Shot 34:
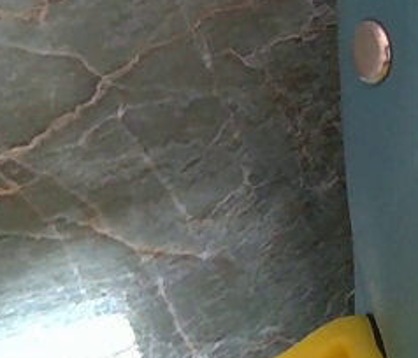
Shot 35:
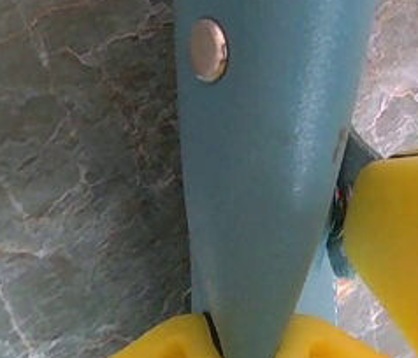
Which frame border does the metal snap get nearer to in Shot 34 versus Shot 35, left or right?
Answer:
Right
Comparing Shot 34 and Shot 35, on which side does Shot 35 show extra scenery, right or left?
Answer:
Right
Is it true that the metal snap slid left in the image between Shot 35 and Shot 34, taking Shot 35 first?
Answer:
No
